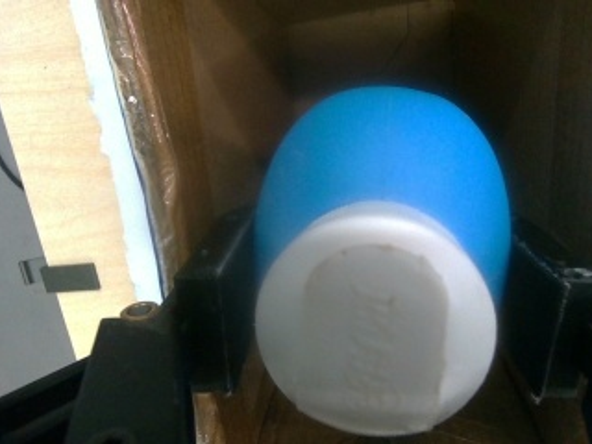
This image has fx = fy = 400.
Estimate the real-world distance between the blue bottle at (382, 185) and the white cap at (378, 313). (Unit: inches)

0.9in

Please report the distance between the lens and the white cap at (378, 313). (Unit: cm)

6.6cm

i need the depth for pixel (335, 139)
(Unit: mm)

81mm

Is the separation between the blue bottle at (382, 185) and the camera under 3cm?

No

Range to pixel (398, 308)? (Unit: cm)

6.5cm

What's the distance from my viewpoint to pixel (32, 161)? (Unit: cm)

29.4cm

